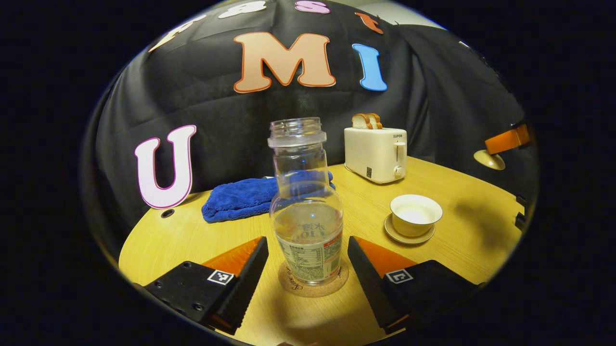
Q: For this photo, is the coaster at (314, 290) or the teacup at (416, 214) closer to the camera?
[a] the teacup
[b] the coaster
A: b
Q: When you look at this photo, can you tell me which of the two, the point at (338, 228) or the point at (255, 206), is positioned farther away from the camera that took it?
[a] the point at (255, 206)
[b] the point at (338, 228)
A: a
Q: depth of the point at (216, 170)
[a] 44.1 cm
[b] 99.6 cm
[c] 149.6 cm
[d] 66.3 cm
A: a
